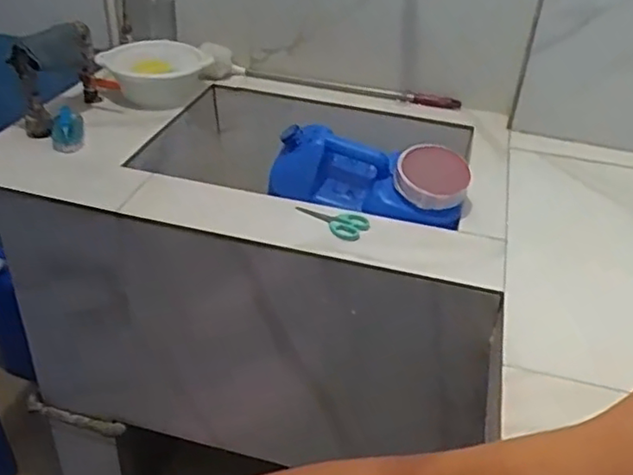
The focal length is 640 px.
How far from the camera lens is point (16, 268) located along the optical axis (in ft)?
3.613

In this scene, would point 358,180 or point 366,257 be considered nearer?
point 366,257

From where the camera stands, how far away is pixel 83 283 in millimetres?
1082

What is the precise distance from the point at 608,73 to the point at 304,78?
1.998 ft

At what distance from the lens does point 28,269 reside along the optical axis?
1.090m

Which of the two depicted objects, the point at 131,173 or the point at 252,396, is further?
the point at 252,396

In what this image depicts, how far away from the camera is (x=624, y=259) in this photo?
3.301 feet

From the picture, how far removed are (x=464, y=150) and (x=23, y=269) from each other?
2.808ft

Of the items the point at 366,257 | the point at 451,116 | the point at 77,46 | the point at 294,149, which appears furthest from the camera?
the point at 451,116

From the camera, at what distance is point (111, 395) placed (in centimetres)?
123.9

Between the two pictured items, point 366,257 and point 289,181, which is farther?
point 289,181

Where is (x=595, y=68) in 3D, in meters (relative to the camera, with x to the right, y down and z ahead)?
(0.534, -0.323, 1.217)

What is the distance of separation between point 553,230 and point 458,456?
2.839ft

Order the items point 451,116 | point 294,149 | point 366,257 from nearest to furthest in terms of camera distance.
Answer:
1. point 366,257
2. point 294,149
3. point 451,116

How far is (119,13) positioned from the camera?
1.188m

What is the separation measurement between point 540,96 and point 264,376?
30.25 inches

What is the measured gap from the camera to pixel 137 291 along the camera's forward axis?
1070 millimetres

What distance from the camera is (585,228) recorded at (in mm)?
1053

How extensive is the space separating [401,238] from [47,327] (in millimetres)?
679

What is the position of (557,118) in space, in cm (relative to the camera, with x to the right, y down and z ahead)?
(48.0, -23.7, 126.6)

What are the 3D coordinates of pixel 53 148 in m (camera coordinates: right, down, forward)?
(-0.458, -0.154, 1.104)

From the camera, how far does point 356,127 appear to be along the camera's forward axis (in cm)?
127.8

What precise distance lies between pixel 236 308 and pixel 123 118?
424 mm
